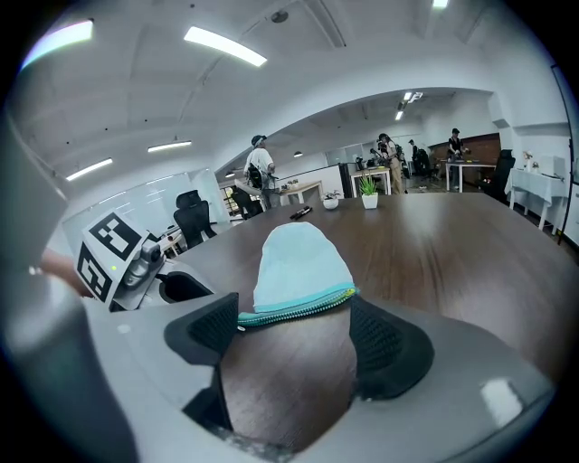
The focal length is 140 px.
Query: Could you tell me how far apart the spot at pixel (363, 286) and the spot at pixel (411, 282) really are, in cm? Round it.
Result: 7 centimetres.
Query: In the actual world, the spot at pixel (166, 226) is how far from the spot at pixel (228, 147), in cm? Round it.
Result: 323 centimetres.
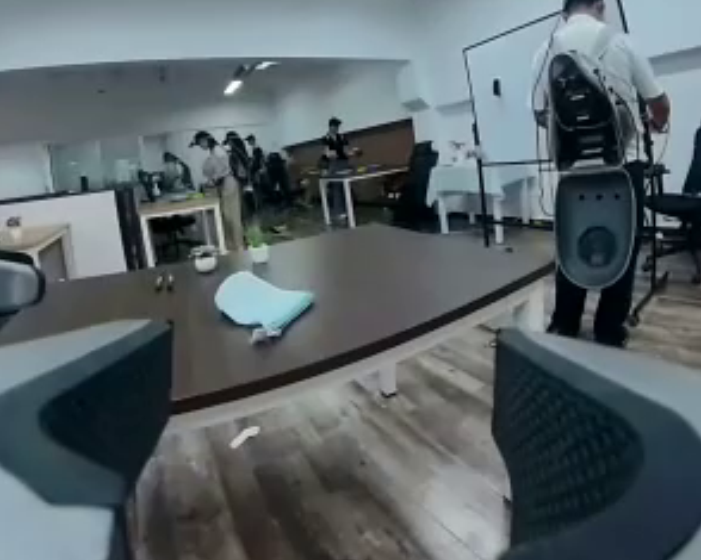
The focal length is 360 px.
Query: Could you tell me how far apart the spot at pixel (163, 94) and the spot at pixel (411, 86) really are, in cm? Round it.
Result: 325 centimetres.
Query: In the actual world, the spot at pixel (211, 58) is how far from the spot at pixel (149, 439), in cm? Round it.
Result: 351 centimetres.
